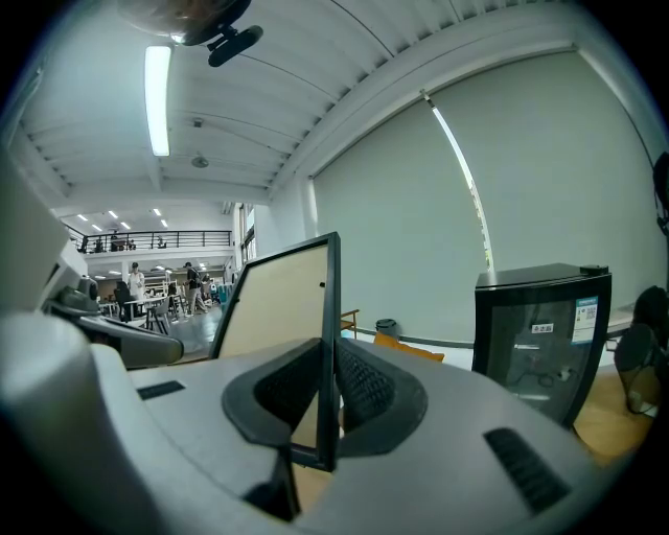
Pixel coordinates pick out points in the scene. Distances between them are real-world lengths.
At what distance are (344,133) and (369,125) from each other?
285 mm

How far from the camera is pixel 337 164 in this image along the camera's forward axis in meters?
1.742

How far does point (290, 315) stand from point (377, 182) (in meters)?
1.549

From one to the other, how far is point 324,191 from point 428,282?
1.605 metres

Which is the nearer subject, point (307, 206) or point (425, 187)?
point (425, 187)

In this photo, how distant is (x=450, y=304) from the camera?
1.011 metres

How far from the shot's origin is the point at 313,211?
82.86 inches

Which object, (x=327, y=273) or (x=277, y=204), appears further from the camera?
(x=277, y=204)

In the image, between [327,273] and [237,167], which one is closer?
[327,273]

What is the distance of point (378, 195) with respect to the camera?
138.7 cm

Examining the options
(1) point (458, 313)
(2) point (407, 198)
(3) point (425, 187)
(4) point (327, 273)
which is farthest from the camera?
(2) point (407, 198)

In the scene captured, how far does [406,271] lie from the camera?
126.4cm

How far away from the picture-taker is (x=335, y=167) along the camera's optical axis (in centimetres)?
176.9

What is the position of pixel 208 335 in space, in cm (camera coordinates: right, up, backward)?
(-225.5, -134.6, -221.6)

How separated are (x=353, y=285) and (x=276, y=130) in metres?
2.050

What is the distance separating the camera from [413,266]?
1.214m

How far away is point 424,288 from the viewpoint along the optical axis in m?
1.154

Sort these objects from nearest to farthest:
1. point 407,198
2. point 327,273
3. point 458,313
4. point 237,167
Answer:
point 327,273 < point 458,313 < point 407,198 < point 237,167

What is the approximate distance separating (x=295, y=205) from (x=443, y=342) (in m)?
2.332

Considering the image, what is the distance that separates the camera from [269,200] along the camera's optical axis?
9.034 ft

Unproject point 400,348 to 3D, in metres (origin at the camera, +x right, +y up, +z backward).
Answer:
(0.463, -0.610, -0.964)

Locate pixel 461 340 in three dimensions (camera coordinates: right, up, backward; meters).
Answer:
(0.978, -0.609, -0.938)

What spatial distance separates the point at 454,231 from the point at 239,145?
2466mm
